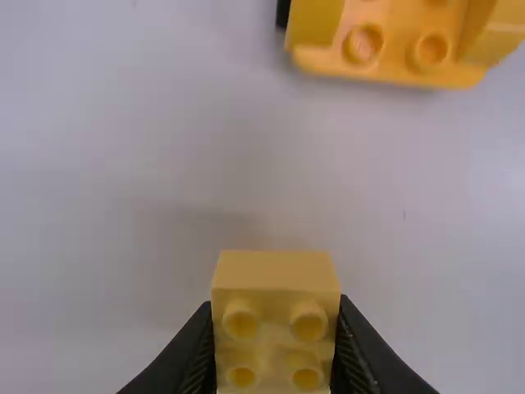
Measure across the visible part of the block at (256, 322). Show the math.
True size: about 3.0 cm
Edge pixels: (213, 322), (335, 322)
Size in the image = 335 - 213 = 122 px
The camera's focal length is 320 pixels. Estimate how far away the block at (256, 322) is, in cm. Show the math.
Depth = focal length * true size / size in the image = 320 * 3.0 / 122 = 7.9 cm
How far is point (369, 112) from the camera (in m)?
0.105
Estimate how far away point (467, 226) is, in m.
0.117
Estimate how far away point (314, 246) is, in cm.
11.8
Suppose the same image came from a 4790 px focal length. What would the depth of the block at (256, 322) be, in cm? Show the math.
Depth = focal length * true size / size in the image = 4790 * 3.0 / 122 = 117.8 cm
